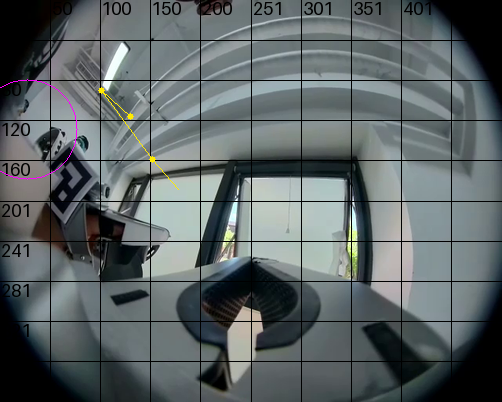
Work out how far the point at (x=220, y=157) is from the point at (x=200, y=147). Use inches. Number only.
7.0
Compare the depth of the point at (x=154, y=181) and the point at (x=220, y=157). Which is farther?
point at (x=154, y=181)
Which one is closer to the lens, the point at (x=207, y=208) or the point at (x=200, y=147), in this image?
point at (x=200, y=147)
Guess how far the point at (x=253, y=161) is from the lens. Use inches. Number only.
36.0
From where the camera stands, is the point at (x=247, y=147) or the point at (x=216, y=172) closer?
point at (x=247, y=147)
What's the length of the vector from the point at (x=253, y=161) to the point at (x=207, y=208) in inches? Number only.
22.5
